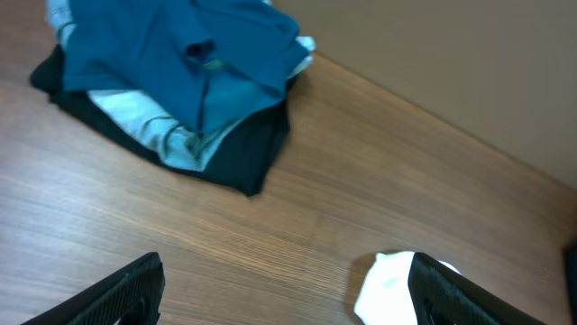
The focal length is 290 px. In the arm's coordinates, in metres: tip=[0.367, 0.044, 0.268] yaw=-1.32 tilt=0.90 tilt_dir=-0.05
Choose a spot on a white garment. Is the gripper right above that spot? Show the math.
White garment: pixel (383, 306)
Where the gripper would land: (203, 277)
Error right in the image ≈ 0.235 m
Error up in the image ≈ -0.033 m
Image right, in the arm's axes = (cos(yaw), sin(yaw)) = (cos(-1.32), sin(-1.32)) = (0.248, -0.969)
Image up, in the arm's axes = (-sin(yaw), cos(yaw)) = (0.969, 0.248)
Move = error right · image right + error up · image up = 0.235 · (0.248, -0.969) + (-0.033) · (0.969, 0.248) = (0.026, -0.236) m
Goal = tip + move = (0.367, 0.044) + (0.026, -0.236) = (0.393, -0.192) m
Distance to move = √(0.026² + (-0.236)²) = 0.237 m
Lined up (within 0.02 m)? 0.237 ≥ 0.02, so no
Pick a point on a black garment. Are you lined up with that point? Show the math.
Black garment: pixel (245, 154)
Where the gripper would land: (203, 277)
Error right in the image ≈ 0.032 m
Error up in the image ≈ 0.145 m
Image right, in the arm's axes = (cos(yaw), sin(yaw)) = (cos(-1.32), sin(-1.32)) = (0.248, -0.969)
Image up, in the arm's axes = (-sin(yaw), cos(yaw)) = (0.969, 0.248)
Move = error right · image right + error up · image up = 0.032 · (0.248, -0.969) + 0.145 · (0.969, 0.248) = (0.148, 0.005) m
Goal = tip + move = (0.367, 0.044) + (0.148, 0.005) = (0.515, 0.049) m
Distance to move = √(0.148² + 0.005²) = 0.148 m
Lined up (within 0.02 m)? 0.148 ≥ 0.02, so no
